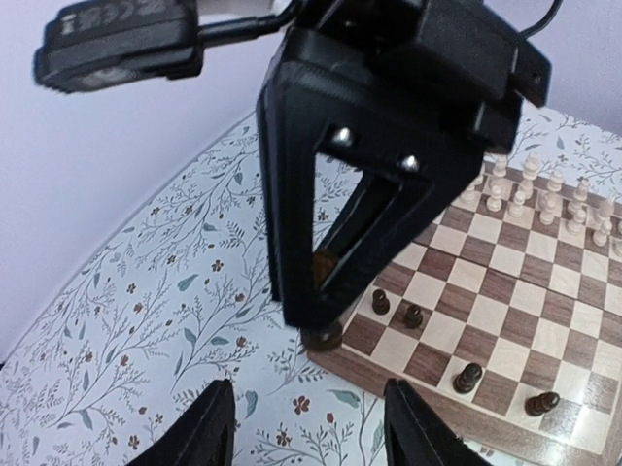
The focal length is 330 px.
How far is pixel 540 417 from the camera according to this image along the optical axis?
0.589 ft

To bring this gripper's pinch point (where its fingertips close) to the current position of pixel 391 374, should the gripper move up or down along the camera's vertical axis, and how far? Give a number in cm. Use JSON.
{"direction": "down", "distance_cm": 6.5}

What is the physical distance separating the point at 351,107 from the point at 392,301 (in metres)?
0.231

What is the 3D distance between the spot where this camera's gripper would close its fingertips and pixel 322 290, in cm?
3.4

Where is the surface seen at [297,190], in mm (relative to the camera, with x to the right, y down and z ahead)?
(-3, -10, 87)

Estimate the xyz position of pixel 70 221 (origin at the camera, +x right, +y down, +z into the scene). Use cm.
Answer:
(-40.3, -1.1, 46.4)

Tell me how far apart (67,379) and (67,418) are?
60mm

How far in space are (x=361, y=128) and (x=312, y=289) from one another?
5.0 cm

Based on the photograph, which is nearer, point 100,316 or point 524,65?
point 524,65

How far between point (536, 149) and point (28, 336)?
2.810 feet

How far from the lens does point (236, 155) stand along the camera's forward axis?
0.533m

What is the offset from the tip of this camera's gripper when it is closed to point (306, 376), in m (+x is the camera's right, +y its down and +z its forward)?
(-0.002, 0.084, 0.190)

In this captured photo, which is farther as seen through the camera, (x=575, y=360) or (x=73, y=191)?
(x=73, y=191)

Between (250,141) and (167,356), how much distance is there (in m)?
0.370

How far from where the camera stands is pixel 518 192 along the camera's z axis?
0.281 metres

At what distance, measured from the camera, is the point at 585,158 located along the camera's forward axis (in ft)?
1.094

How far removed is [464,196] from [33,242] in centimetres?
63.2

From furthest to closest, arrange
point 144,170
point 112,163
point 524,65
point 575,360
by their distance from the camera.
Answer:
point 144,170 > point 112,163 > point 575,360 > point 524,65

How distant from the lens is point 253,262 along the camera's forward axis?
0.385 m

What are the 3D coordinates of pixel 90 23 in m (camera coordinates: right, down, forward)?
(-0.057, -0.054, 0.063)

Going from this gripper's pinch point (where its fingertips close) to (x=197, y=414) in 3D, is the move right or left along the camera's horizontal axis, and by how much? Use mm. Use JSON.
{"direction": "left", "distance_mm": 28}

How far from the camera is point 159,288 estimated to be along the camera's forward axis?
400 millimetres

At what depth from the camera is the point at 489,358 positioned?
0.223 m

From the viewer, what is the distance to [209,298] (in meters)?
0.369

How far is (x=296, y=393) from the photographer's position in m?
0.275

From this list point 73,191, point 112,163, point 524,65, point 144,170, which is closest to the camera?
point 524,65

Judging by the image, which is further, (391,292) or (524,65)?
(391,292)
